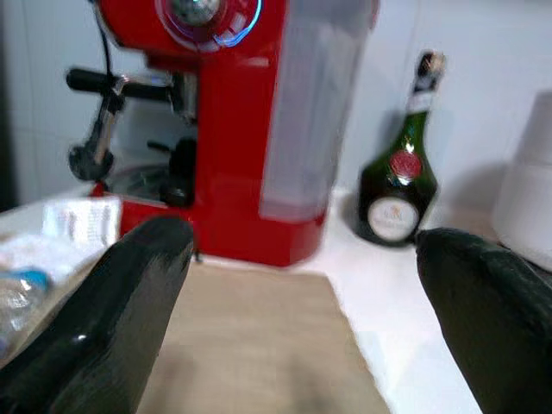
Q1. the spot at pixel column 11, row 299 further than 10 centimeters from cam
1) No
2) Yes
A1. 2) Yes

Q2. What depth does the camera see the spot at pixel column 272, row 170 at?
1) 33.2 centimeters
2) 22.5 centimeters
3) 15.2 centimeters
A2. 1) 33.2 centimeters

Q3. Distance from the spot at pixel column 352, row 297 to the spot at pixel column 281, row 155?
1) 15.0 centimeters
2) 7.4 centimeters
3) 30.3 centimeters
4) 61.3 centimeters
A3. 1) 15.0 centimeters

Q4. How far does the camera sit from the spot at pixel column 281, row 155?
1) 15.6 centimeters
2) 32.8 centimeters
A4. 2) 32.8 centimeters

